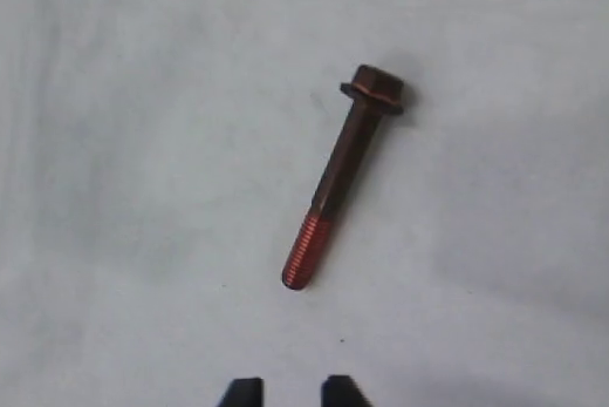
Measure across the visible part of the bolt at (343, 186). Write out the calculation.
Real span ≈ 6.3 cm
Edge pixels: (320, 262), (380, 71)
Span in the image = sqrt((380 - 320)^2 + (262 - 71)^2) = 200 px
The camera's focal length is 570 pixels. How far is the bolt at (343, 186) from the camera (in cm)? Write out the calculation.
Distance from the camera = focal length * real span / span in the image = 570 * 6.3 / 200 = 18.0 cm
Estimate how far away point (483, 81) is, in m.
0.165
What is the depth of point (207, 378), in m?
0.214
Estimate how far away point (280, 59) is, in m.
0.191
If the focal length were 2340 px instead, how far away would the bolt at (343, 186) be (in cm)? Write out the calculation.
Distance from the camera = focal length * real span / span in the image = 2340 * 6.3 / 200 = 73.7 cm
